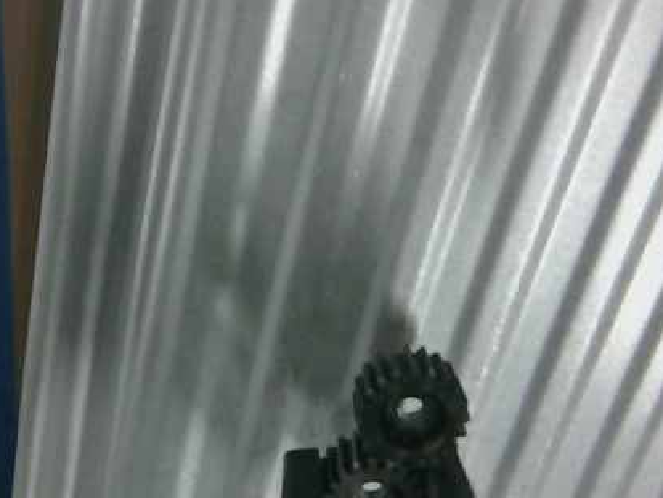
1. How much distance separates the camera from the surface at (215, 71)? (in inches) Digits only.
5.2
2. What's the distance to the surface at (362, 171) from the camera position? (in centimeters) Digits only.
14.3
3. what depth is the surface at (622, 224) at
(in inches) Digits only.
5.9
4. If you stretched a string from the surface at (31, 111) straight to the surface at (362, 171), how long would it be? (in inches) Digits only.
2.4
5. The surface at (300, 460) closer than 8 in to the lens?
yes
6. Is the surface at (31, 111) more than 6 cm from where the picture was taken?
yes
